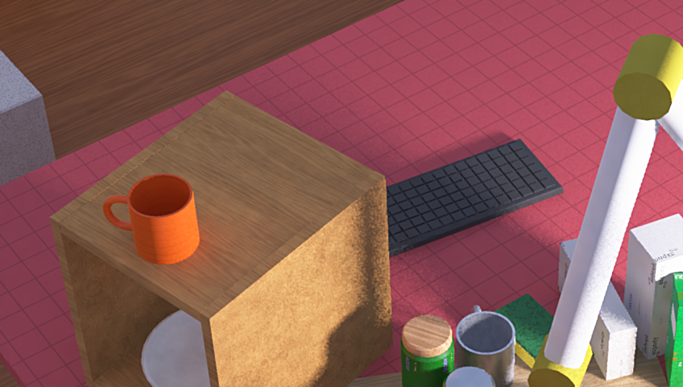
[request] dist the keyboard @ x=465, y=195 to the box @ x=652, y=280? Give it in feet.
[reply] 1.4 feet
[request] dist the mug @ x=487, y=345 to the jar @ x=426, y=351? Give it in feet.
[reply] 0.6 feet
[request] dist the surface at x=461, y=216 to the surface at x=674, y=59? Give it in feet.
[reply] 2.5 feet
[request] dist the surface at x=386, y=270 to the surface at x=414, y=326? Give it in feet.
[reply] 0.4 feet
